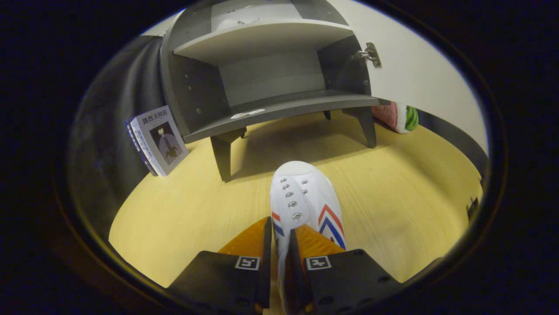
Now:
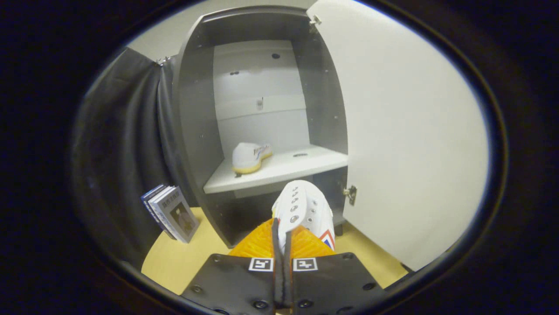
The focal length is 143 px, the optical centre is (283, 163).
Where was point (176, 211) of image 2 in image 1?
[159, 130]
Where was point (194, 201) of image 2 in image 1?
[189, 134]
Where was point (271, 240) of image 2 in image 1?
on the gripper
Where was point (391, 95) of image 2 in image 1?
out of view
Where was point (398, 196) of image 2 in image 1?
out of view
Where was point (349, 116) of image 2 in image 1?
out of view
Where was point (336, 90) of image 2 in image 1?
out of view
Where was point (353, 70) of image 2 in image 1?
out of view
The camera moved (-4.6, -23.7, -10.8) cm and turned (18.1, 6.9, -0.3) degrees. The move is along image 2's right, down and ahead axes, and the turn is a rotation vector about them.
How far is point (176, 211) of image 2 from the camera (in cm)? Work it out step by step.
In image 1: (159, 130)
Lens distortion: too large to triangulate
Depth ≈ 40.8 cm
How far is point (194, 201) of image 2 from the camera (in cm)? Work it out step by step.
In image 1: (189, 134)
Lens distortion: too large to triangulate
Depth ≈ 68.6 cm
